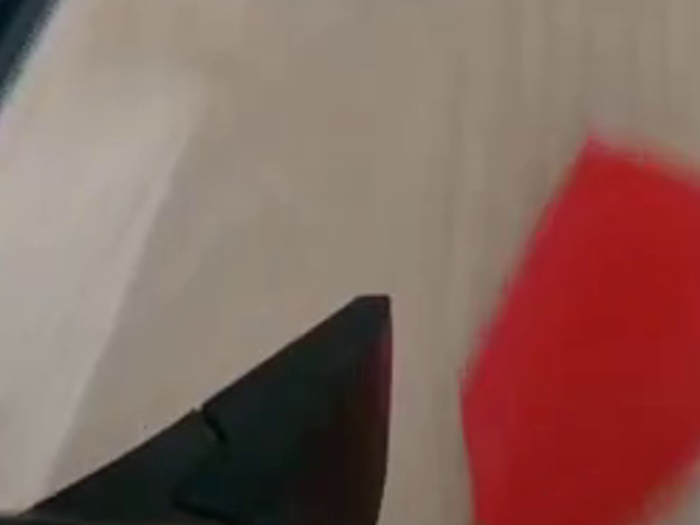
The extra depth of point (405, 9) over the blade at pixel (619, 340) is 4.2 cm.
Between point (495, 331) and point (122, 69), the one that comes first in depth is point (495, 331).
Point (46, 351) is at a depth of 16.8 cm.
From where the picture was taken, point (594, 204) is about 14.8 cm away.
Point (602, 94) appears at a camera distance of 16.2 cm.
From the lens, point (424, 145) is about 16.6 cm away.
